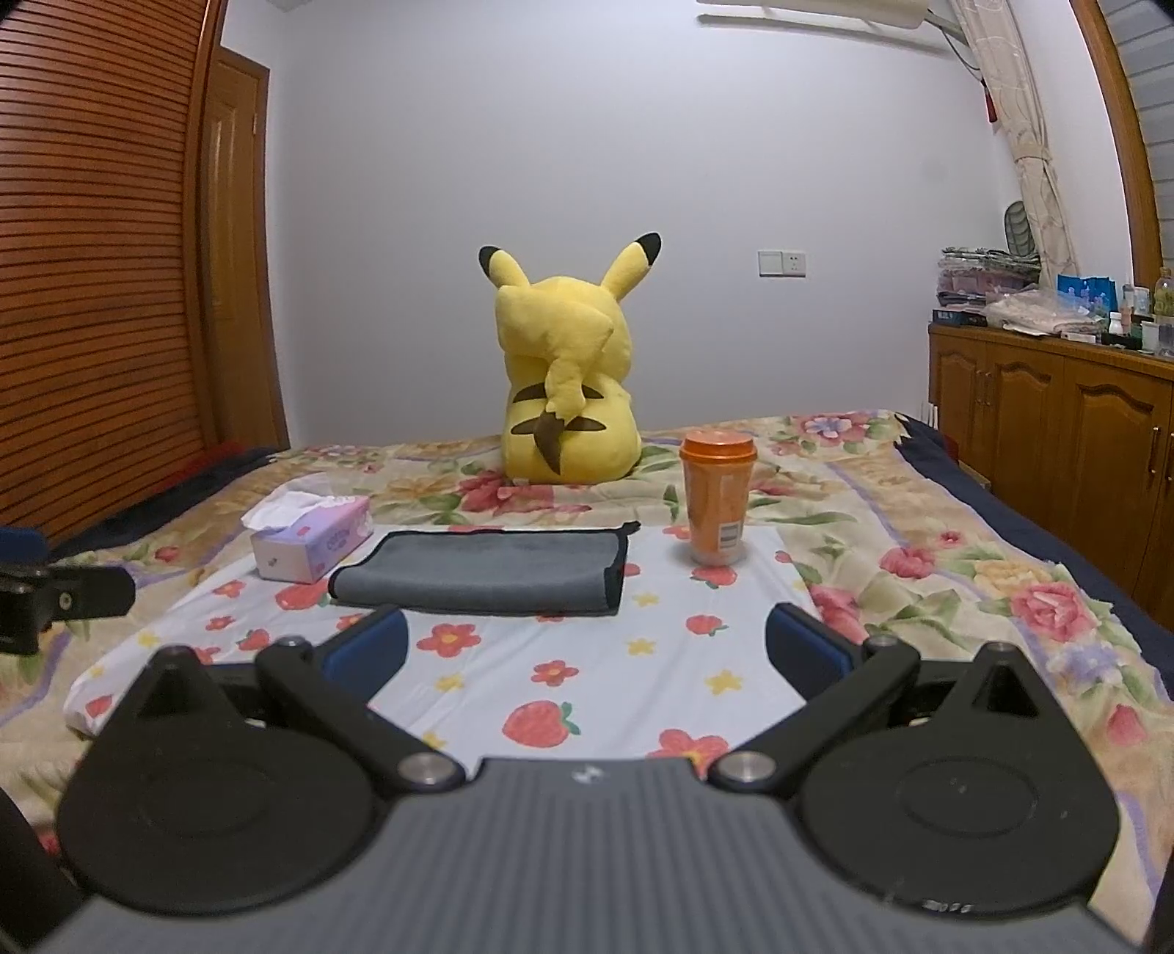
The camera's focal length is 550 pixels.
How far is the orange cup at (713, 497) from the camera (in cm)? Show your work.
True size ≈ 6.5 cm
Edge pixels: (686, 497), (748, 497)
Apparent size = 748 − 686 = 62 px
Depth = focal length × true size / apparent size = 550 × 6.5 / 62 = 57.7 cm
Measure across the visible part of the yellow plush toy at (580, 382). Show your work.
True size ≈ 35.2 cm
Edge pixels: (572, 278), (589, 483)
Apparent size = √((589 − 572)² + (483 − 278)²) = 206 px
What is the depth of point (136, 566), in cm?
55.9
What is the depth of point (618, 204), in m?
1.686
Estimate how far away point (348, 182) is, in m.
1.708
